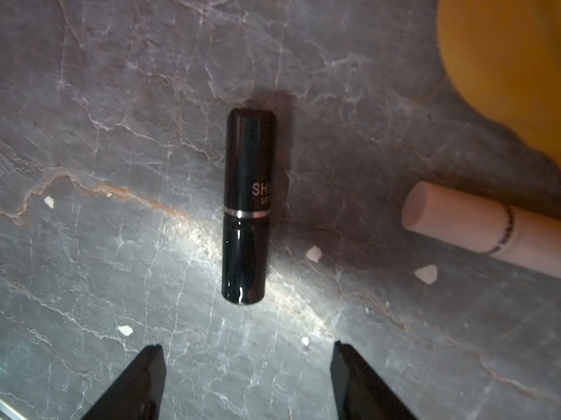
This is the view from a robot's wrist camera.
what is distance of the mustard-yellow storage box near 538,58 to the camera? 4.1 inches, roughly.
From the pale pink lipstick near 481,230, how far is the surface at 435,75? It comes to 2.2 inches.
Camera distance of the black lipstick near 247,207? Maybe 4.1 inches.
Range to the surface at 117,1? I'd estimate 4.3 inches.
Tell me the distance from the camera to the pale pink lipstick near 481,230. 4.1 inches.
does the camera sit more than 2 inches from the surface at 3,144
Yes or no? Yes.
